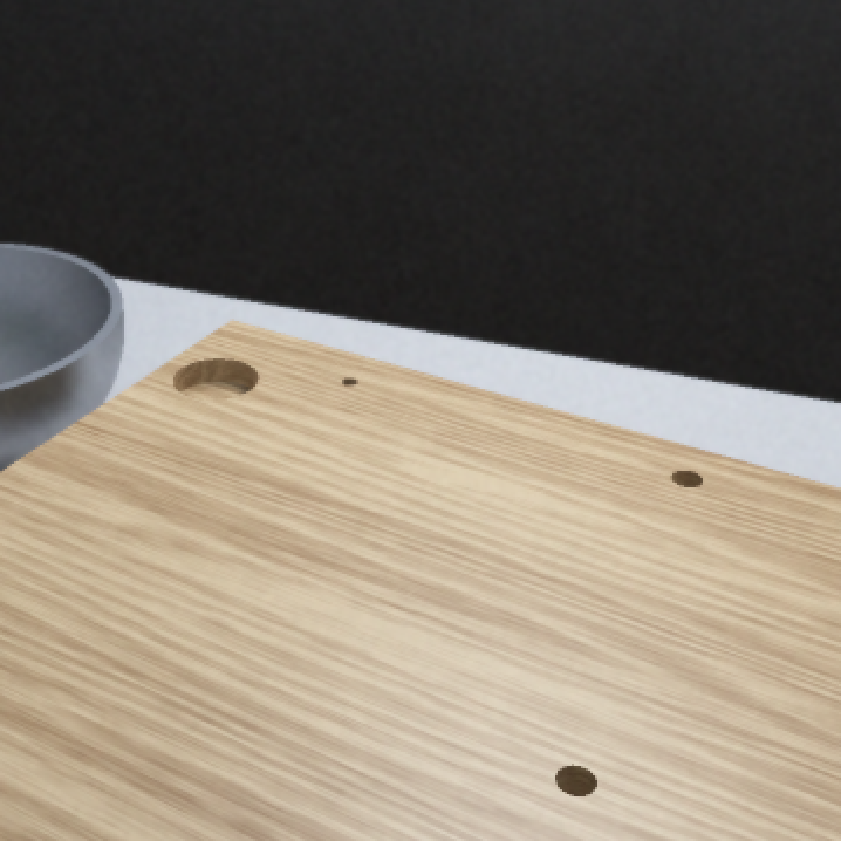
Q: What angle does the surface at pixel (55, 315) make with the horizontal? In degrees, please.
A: 69
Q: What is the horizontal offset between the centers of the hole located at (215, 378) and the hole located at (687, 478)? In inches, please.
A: 5.2
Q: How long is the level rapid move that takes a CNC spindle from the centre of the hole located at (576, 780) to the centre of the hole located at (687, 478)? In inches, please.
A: 4.3
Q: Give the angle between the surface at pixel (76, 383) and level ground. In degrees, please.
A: 86
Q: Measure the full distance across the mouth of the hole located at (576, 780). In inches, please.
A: 0.3
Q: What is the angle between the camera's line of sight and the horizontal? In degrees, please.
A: 31
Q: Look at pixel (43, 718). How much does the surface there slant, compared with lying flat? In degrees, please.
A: 0
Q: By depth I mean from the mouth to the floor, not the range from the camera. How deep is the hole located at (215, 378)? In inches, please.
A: 0.3
